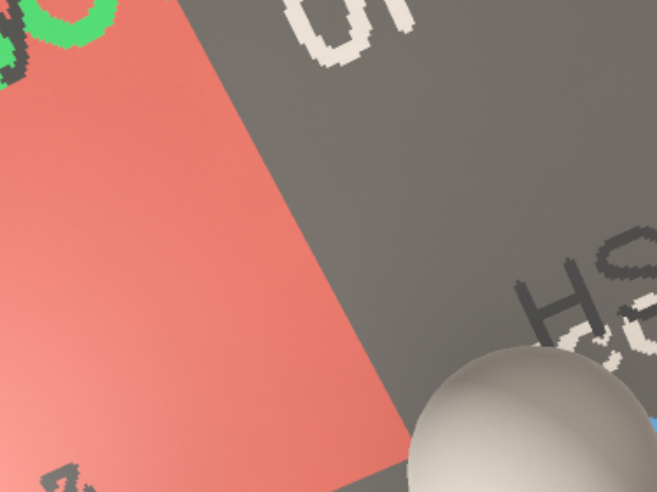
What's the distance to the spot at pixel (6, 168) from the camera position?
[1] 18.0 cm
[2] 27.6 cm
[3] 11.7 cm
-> 3
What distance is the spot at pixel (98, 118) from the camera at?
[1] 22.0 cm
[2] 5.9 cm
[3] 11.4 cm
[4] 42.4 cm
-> 3
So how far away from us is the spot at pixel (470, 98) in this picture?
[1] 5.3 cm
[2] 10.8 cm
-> 2
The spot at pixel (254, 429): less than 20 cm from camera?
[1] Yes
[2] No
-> 1
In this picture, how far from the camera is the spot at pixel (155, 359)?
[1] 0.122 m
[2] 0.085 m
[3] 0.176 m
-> 1
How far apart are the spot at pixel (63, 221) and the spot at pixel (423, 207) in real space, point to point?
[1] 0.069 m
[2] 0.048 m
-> 2
